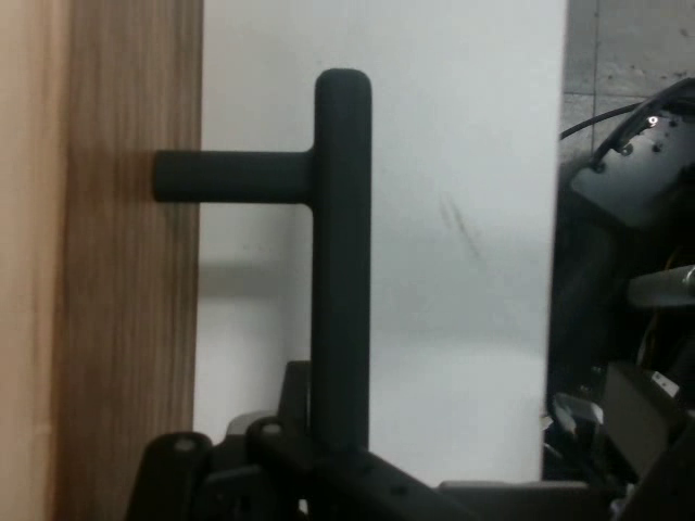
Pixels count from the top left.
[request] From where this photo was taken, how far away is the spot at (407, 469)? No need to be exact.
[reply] 9 inches
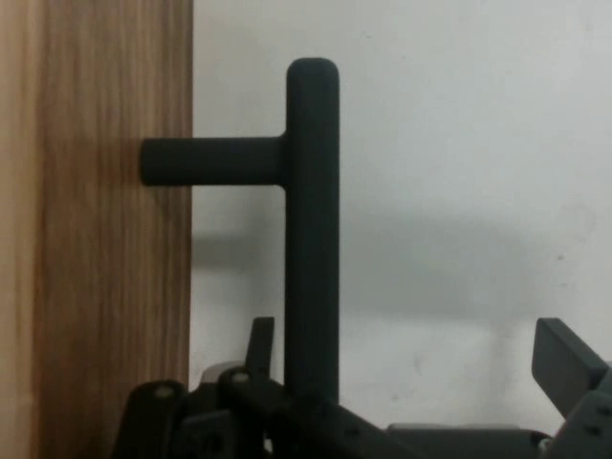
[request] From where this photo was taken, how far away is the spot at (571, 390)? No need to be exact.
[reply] 6 inches
